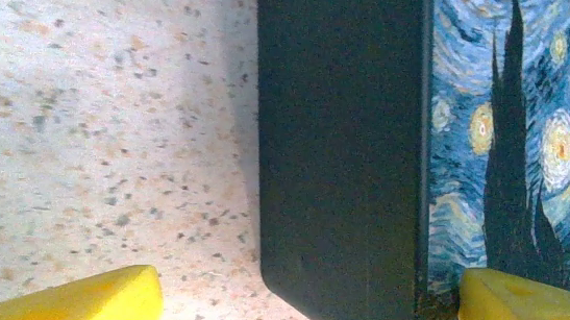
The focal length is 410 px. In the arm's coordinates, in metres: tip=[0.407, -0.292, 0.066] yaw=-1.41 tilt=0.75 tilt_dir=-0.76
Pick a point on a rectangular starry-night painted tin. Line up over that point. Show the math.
Rectangular starry-night painted tin: pixel (448, 32)
Going straight down, the gripper lands at: (212, 234)
Error right in the picture ≈ 0.019 m
Error up in the picture ≈ 0.057 m
Picture right, in the arm's axes = (cos(yaw), sin(yaw)) = (cos(-1.41), sin(-1.41)) = (0.160, -0.987)
Picture up, in the arm's axes = (-sin(yaw), cos(yaw)) = (0.987, 0.160)
Move = error right × picture right + error up × picture up = 0.019 × (0.160, -0.987) + 0.057 × (0.987, 0.160) = (0.059, -0.010) m
Target = tip + move = (0.407, -0.292) + (0.059, -0.010) = (0.466, -0.302) m
Length of the move = √(0.059² + (-0.010)²) = 0.060 m
Lined up before the move (within 0.02 m)? 0.060 ≥ 0.02, so no
